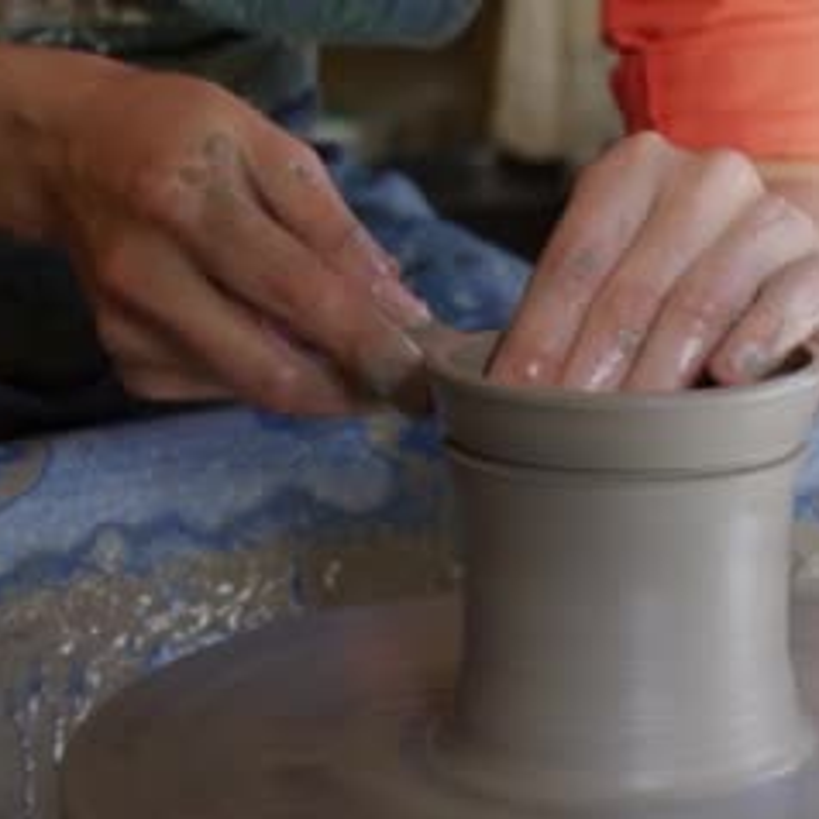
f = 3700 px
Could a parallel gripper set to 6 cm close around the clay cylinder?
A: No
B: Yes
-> A
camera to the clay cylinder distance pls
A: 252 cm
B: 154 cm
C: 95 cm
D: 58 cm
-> C
